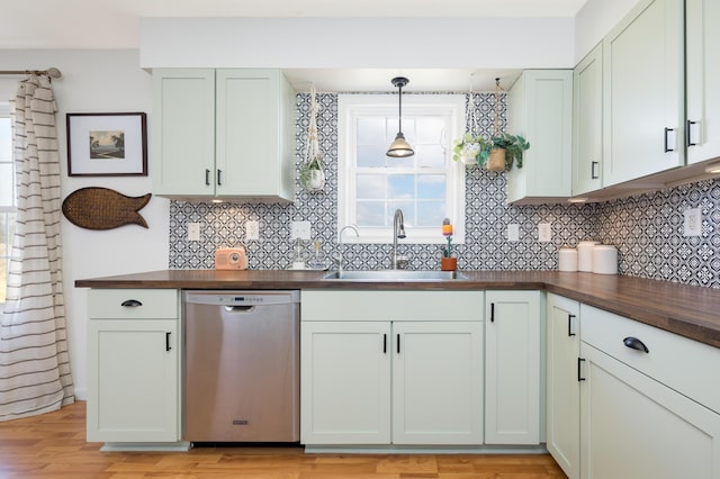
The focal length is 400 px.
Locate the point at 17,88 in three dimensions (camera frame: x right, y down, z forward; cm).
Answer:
(-245, -108, 286)

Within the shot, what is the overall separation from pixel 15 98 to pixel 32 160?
512mm

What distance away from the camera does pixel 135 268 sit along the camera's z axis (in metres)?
2.88

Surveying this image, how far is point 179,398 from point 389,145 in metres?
2.03

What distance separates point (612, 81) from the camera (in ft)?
6.36

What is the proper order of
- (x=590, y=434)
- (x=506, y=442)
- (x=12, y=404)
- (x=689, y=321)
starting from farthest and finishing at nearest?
(x=12, y=404)
(x=506, y=442)
(x=590, y=434)
(x=689, y=321)

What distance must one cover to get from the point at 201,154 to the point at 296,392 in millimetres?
1507

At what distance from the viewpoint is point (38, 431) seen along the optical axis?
7.91 feet

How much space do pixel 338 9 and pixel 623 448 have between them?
2502 millimetres

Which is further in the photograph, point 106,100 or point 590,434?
point 106,100

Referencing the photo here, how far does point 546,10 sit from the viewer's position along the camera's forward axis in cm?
234

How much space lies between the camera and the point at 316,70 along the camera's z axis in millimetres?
2461

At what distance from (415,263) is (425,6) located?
159 centimetres

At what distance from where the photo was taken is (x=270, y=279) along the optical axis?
2.15m

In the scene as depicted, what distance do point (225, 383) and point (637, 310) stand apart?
1864 millimetres

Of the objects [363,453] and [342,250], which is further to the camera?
[342,250]

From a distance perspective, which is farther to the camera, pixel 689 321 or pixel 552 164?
pixel 552 164

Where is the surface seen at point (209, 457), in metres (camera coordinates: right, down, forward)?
(-0.79, 1.14, 2.10)

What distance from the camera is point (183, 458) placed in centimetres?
209

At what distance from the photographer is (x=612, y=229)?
98.6 inches

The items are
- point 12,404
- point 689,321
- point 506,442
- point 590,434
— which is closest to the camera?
point 689,321

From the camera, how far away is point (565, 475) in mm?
1933

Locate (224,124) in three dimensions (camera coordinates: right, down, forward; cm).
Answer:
(-82, -70, 243)
